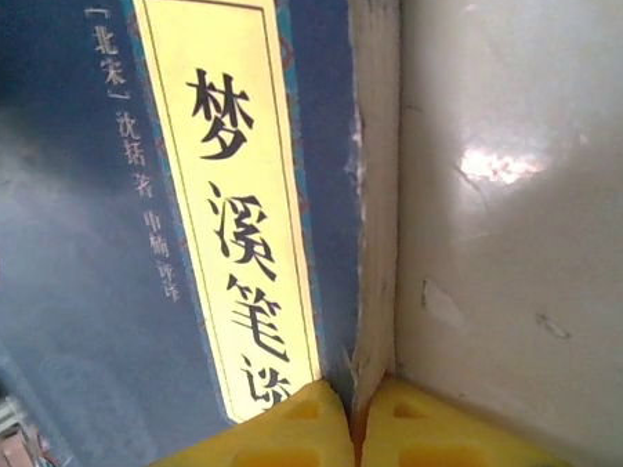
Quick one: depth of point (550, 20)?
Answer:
4.9 centimeters
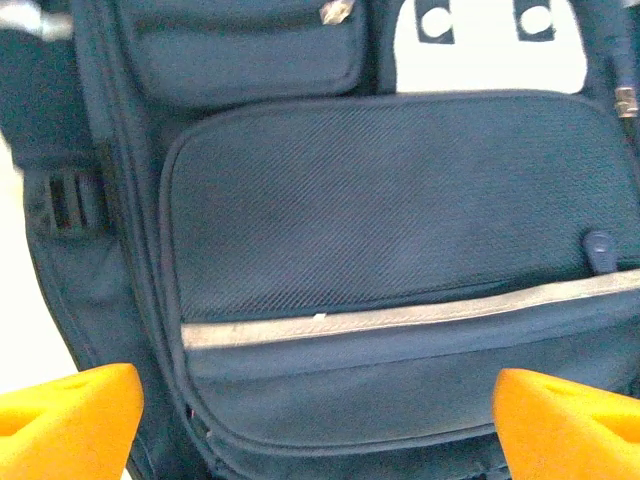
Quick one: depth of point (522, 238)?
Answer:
18.9 centimeters
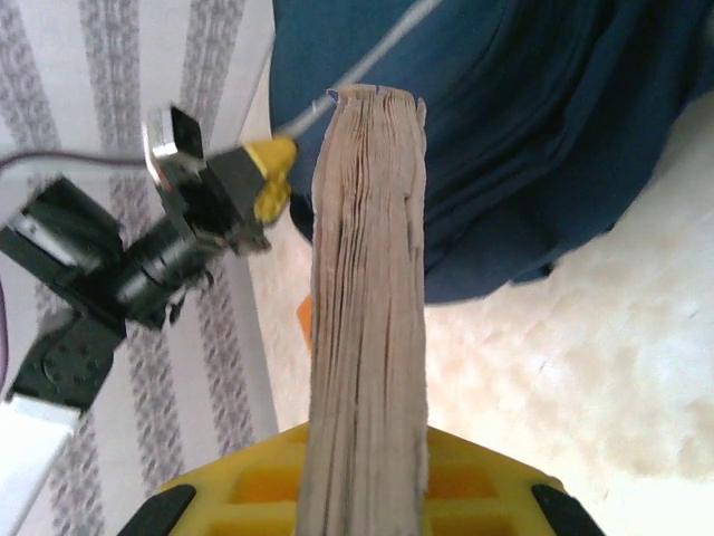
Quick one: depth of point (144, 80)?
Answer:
69.4 centimeters
